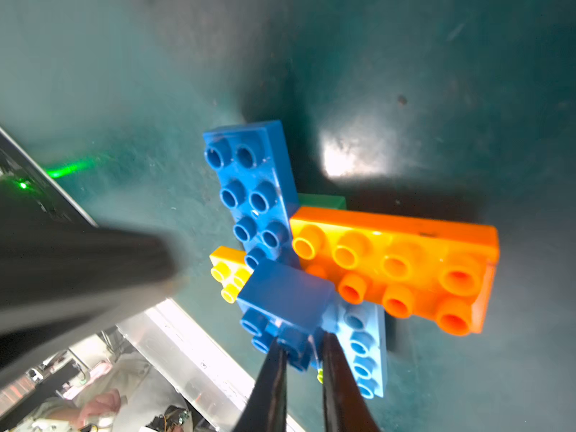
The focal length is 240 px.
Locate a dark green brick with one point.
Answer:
[321, 202]

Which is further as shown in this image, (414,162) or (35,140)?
(35,140)

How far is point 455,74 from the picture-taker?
0.212ft

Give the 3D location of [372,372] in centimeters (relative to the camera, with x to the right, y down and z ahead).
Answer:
(3.8, 6.5, 10.7)

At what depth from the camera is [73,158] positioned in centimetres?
23.2

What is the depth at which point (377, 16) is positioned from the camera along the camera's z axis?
67 millimetres

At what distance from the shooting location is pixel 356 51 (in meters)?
0.074

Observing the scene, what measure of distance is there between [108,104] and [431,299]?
0.652 ft

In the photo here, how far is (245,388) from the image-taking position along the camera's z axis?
0.312m

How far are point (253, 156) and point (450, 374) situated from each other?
135mm

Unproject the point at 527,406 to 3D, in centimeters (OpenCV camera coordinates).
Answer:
(10.6, 7.9, 10.4)

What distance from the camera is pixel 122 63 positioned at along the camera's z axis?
13.1 centimetres

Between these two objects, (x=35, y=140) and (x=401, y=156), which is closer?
(x=401, y=156)

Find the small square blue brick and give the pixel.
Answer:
(286, 295)

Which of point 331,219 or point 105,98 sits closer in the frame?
point 331,219

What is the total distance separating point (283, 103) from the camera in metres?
0.094

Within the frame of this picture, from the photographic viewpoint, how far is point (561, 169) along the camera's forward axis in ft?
0.206

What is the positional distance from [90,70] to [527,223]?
224 millimetres

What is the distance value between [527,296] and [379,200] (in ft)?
0.193
